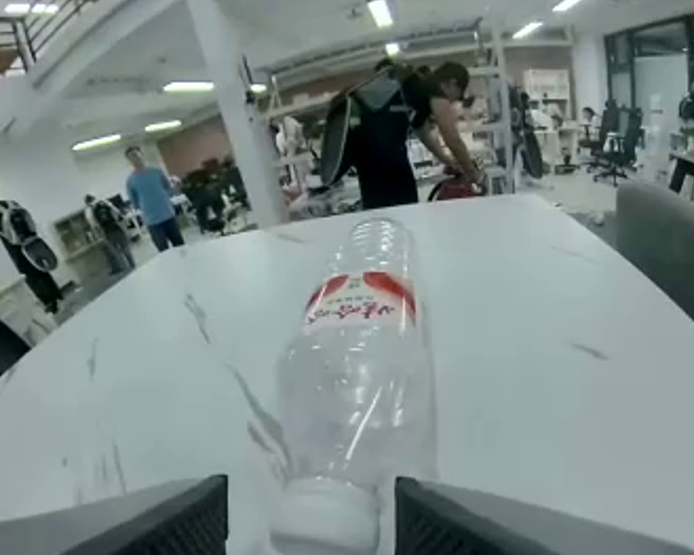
Q: depth of point [330, 252]
A: 39.2 cm
Q: how far is it point [469, 121] to point [534, 492]
A: 286.3 cm
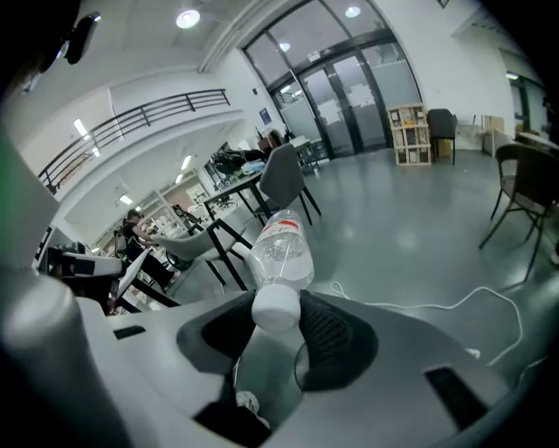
Q: depth of point [196, 117]
A: 245.9 cm
Q: how far is it point [330, 281] to point [198, 117]
A: 428.7 cm
